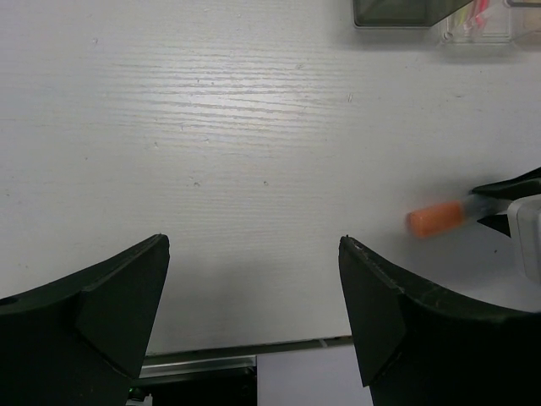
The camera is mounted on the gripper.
### From where this photo was taken, how far away is the point at (112, 55) in m?
roughly 0.239 m

### Range to the point at (298, 141) in m?
roughly 0.268 m

### Which has the lower depth value, the point at (399, 211) or the point at (87, 253)?
the point at (87, 253)

